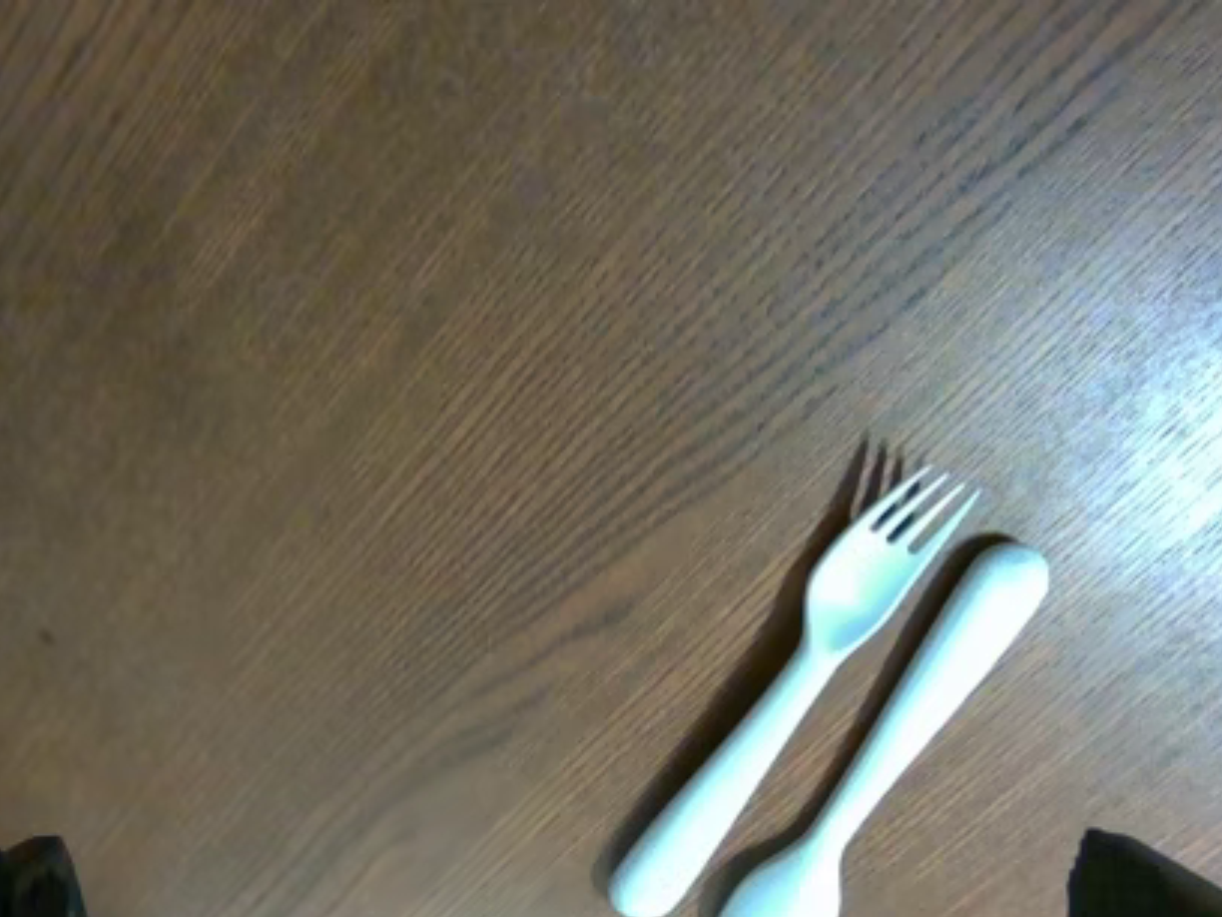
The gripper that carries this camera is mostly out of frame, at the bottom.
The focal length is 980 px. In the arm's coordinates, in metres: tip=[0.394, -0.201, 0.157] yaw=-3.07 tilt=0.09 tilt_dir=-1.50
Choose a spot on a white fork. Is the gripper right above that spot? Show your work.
White fork: pixel (870, 567)
Spot straight below the gripper: (554, 462)
Error right in the picture: about 0.083 m
Error up in the picture: about -0.027 m
Picture right, in the arm's axes = (cos(yaw), sin(yaw)) = (cos(-3.07), sin(-3.07)) = (-0.997, -0.072)
Picture up, in the arm's axes = (-sin(yaw), cos(yaw)) = (0.072, -0.997)
Move = error right * picture right + error up * picture up = 0.083 * (-0.997, -0.072) + (-0.027) * (0.072, -0.997) = (-0.085, 0.021) m
New position = tip + move = (0.394, -0.201) + (-0.085, 0.021) = (0.309, -0.180) m
Distance to move = sqrt((-0.085)^2 + 0.021^2) = 0.088 m
Lined up (within 0.02 m)? 0.088 >= 0.02, so no
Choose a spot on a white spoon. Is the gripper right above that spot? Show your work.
White spoon: pixel (783, 903)
Spot straight below the gripper: (554, 462)
Error right in the picture: about 0.069 m
Error up in the picture: about -0.135 m
Picture right, in the arm's axes = (cos(yaw), sin(yaw)) = (cos(-3.07), sin(-3.07)) = (-0.997, -0.072)
Picture up, in the arm's axes = (-sin(yaw), cos(yaw)) = (0.072, -0.997)
Move = error right * picture right + error up * picture up = 0.069 * (-0.997, -0.072) + (-0.135) * (0.072, -0.997) = (-0.079, 0.130) m
New position = tip + move = (0.394, -0.201) + (-0.079, 0.130) = (0.315, -0.071) m
Distance to move = sqrt((-0.079)^2 + 0.130^2) = 0.152 m
Lined up (within 0.02 m)? 0.152 >= 0.02, so no
